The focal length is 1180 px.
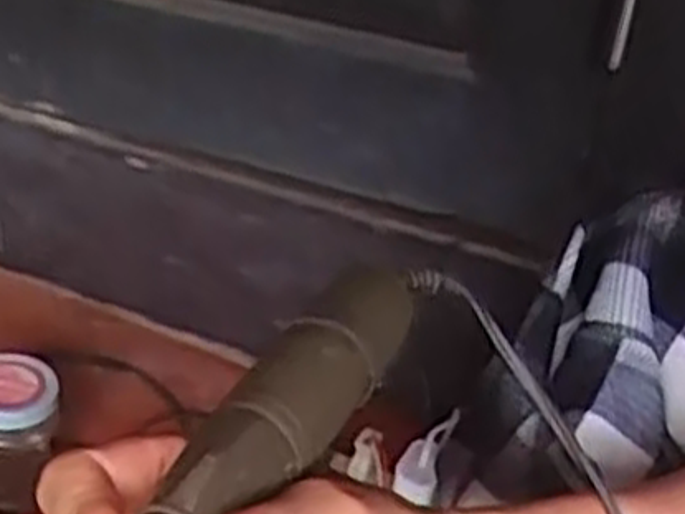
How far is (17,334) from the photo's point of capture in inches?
37.88

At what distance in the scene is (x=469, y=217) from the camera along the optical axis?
85.9 centimetres

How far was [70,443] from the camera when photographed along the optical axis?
85.0cm

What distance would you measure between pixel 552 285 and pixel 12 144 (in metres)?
0.542

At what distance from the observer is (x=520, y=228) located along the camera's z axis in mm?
849

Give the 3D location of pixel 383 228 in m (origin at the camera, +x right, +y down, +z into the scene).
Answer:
(0.030, -0.021, 0.874)

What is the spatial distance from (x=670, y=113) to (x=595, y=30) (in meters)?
0.070

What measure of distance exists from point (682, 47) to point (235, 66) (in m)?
0.300

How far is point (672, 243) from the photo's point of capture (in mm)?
513

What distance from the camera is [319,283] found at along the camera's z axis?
35.52 inches

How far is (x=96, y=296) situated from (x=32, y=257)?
0.226ft

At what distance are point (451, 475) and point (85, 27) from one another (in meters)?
0.459

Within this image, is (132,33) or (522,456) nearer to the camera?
(522,456)

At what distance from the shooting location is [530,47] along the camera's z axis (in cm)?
80.5

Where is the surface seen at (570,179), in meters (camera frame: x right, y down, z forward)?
(0.156, -0.054, 0.825)

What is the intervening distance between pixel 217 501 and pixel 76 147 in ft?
2.291

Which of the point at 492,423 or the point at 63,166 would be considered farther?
the point at 63,166

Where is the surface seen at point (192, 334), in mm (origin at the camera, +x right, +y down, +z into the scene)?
(-123, 63, 956)

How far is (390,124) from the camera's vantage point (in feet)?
2.746

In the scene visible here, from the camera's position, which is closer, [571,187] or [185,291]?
[571,187]

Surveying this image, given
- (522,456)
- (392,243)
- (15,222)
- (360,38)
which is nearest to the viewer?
(522,456)

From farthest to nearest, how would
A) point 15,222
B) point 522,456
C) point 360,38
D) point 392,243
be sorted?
point 15,222, point 392,243, point 360,38, point 522,456

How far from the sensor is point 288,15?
0.775m
